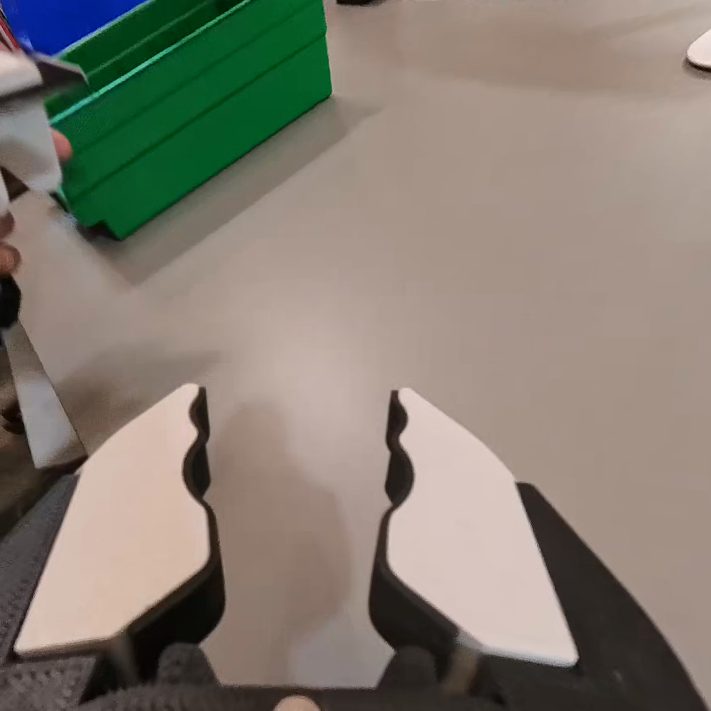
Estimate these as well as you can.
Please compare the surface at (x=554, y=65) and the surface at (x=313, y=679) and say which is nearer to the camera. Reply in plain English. Of the surface at (x=554, y=65) and the surface at (x=313, y=679), the lower depth value goes to the surface at (x=313, y=679).
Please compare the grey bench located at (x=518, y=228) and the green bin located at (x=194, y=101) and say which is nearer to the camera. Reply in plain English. Of the grey bench located at (x=518, y=228) and the green bin located at (x=194, y=101), the lower depth value goes to the grey bench.
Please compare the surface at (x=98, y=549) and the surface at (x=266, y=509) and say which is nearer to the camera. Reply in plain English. Of the surface at (x=98, y=549) and the surface at (x=266, y=509), the lower depth value goes to the surface at (x=98, y=549).
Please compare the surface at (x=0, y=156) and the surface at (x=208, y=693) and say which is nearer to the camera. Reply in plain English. Of the surface at (x=0, y=156) and the surface at (x=208, y=693), the lower depth value goes to the surface at (x=208, y=693).
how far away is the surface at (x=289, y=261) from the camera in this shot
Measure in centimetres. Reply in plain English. Looking through the camera, the surface at (x=289, y=261) is about 32.9 cm away.
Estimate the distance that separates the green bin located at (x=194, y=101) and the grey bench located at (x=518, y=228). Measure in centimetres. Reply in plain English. The distance separating the green bin located at (x=194, y=101) and the grey bench located at (x=518, y=228) is roughly 28.9 cm.
